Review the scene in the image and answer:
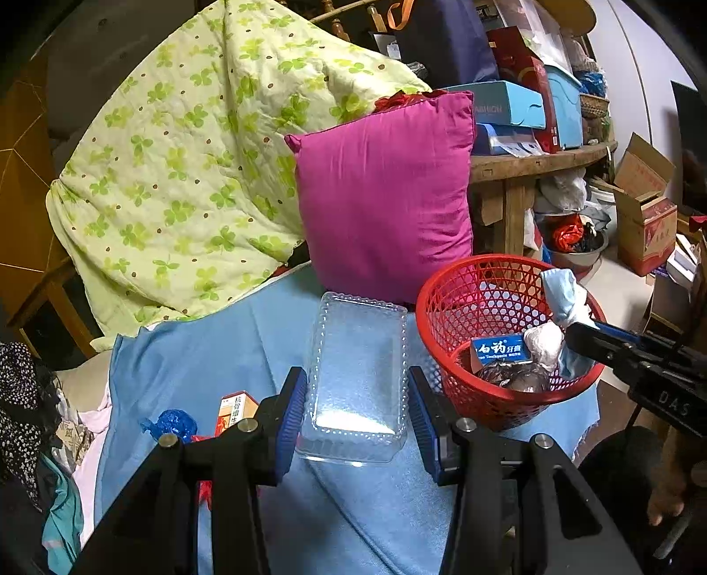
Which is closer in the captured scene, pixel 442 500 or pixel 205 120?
pixel 442 500

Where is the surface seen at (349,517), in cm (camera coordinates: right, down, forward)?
(-0.5, 25.5, 22.4)

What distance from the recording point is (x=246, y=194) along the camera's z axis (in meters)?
0.925

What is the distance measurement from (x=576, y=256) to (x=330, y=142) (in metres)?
1.223

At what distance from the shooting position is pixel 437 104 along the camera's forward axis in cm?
32.5

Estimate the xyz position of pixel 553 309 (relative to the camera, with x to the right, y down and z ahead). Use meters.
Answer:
(0.142, 0.013, 0.154)

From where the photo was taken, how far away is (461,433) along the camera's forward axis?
0.070 m

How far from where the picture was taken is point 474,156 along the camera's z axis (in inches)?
19.86

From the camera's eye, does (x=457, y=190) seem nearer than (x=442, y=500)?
No

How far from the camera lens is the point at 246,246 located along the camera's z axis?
0.920 meters

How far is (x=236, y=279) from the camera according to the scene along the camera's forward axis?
879mm

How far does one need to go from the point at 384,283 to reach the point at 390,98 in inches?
15.50

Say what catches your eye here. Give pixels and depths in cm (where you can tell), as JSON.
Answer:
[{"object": "basket", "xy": [446, 310]}, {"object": "blue wrapper", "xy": [174, 425], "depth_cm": 34.1}, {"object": "magenta pillow", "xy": [384, 194], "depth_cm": 40.8}, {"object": "blue cloth", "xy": [198, 354], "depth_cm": 58.4}, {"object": "green quilt", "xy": [189, 168], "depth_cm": 83.1}, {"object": "small orange box", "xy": [236, 407], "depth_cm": 34.9}]

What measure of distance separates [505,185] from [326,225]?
418 millimetres

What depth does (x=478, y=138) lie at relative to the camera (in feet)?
1.699

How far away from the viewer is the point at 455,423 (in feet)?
0.247

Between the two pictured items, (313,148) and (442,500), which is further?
(313,148)

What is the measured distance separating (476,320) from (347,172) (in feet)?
1.054
